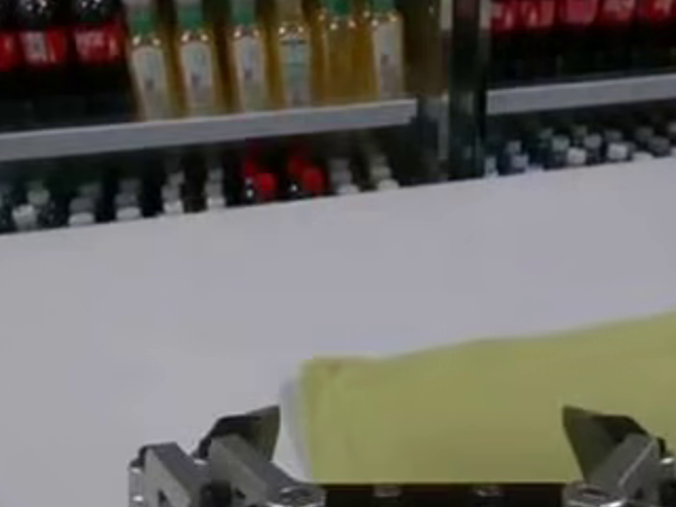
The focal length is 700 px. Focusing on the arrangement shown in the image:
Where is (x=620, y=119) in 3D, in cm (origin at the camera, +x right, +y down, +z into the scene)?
(57.9, -27.4, 139.1)

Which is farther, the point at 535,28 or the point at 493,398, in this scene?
the point at 535,28

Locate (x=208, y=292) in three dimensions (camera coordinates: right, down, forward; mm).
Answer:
(-89, 27, 490)

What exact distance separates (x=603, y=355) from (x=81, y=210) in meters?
0.963

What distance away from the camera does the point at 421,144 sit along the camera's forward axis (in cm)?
111.5

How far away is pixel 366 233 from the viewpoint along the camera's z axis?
55.3cm

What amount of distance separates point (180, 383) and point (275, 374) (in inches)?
2.13

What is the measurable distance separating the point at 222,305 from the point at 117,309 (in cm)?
7.1

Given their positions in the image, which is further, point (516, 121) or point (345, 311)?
point (516, 121)

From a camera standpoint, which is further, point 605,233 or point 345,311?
point 605,233

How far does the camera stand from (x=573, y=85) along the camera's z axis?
1.132 meters

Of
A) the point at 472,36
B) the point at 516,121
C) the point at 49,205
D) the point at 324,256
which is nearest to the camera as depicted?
the point at 324,256

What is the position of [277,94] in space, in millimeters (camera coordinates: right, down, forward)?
(-92, -248, 1094)

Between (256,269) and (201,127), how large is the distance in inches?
23.72

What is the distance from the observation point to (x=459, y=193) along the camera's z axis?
611 mm

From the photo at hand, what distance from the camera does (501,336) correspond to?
1.402 feet

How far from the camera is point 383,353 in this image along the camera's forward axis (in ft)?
1.374

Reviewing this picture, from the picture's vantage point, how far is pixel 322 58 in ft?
3.555

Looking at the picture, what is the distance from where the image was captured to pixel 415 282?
487 millimetres

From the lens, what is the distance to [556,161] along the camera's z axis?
1.244 m

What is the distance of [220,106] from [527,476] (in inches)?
34.15

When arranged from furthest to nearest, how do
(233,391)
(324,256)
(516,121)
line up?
(516,121) → (324,256) → (233,391)

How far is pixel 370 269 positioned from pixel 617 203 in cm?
23.2
